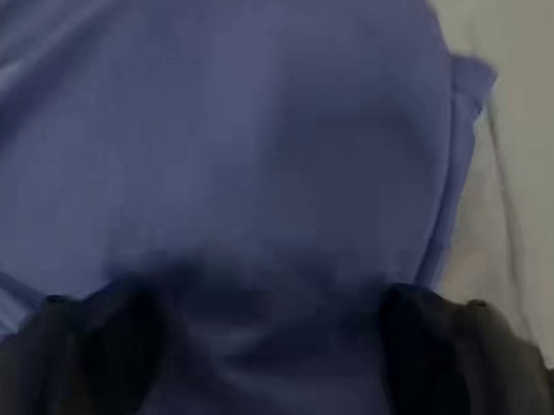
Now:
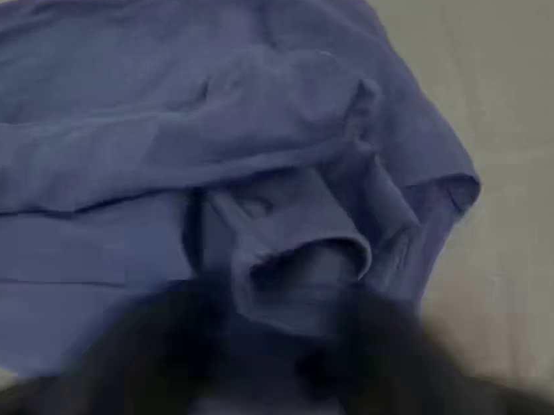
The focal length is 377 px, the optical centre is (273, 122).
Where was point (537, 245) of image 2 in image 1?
out of view
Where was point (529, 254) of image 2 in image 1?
out of view
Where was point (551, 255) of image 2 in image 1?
out of view
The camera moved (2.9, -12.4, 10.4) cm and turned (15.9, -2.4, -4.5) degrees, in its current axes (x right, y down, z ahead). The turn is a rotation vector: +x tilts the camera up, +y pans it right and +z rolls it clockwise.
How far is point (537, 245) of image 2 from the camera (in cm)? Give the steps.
Match in image 1: out of view, so can't triangulate
Depth ≈ 13.2 cm
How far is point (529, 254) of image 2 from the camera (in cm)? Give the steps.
Match in image 1: out of view, so can't triangulate
Depth ≈ 12.9 cm
